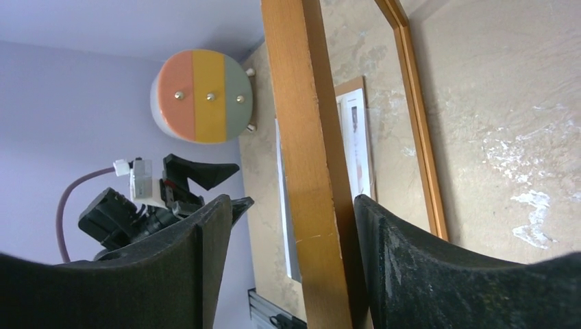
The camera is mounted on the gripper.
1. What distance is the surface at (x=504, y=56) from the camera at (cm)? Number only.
31.9
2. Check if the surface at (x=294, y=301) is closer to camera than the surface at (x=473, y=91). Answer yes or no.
no
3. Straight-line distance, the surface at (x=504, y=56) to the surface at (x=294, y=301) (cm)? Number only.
65.2
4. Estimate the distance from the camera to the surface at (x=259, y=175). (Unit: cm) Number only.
84.3
